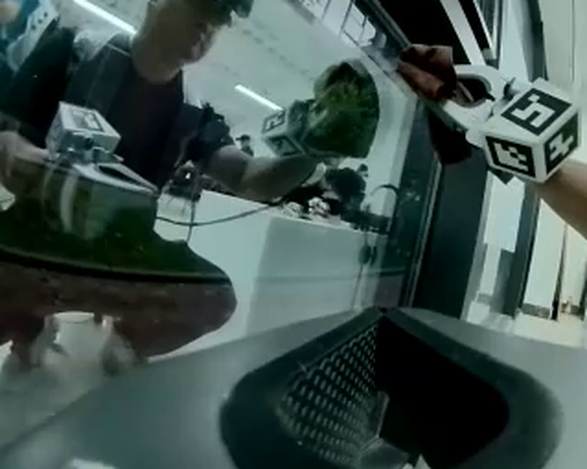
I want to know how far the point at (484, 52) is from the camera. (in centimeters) 37.3
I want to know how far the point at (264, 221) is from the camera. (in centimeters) 32.3
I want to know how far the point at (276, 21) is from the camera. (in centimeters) 25.4
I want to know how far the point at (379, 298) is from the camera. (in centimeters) 49.9
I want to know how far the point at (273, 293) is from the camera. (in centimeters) 35.4
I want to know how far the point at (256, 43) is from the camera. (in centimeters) 25.3
